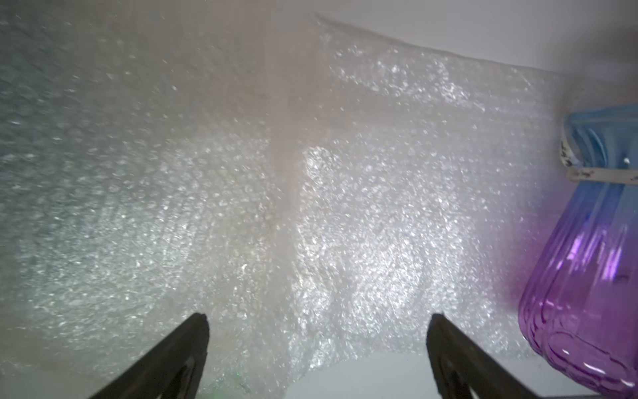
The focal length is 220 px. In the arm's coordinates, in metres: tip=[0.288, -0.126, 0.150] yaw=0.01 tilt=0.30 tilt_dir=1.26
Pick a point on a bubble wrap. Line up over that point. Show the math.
Bubble wrap: pixel (291, 175)
Going straight down, the gripper lands at: (305, 226)
Error right in the image ≈ -0.014 m
Error up in the image ≈ 0.048 m
Image right, in the arm's axes = (cos(yaw), sin(yaw)) = (cos(0.01), sin(0.01)) = (1.000, 0.010)
Image up, in the arm's axes = (-sin(yaw), cos(yaw)) = (-0.010, 1.000)
Move = error right × image right + error up × image up = -0.014 × (1.000, 0.010) + 0.048 × (-0.010, 1.000) = (-0.014, 0.048) m
New position = tip + move = (0.288, -0.126) + (-0.014, 0.048) = (0.274, -0.078) m
Length of the move = √((-0.014)² + 0.048²) = 0.050 m
Already lined up (within 0.02 m)? 0.050 ≥ 0.02, so no
